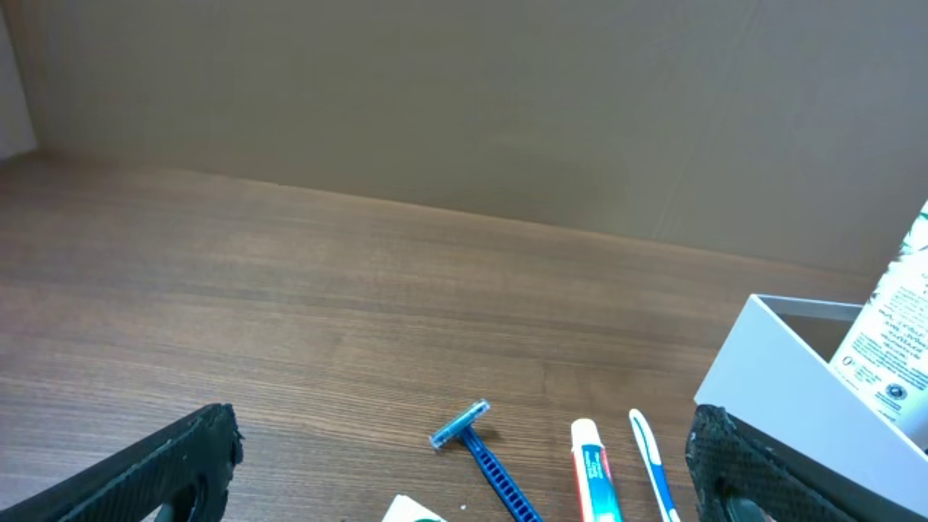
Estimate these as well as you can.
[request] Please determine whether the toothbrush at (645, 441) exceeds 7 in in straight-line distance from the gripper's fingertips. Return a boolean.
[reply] True
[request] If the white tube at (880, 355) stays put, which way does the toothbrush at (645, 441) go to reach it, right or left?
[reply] Right.
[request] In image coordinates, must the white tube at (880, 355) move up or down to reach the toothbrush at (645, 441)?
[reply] Down.
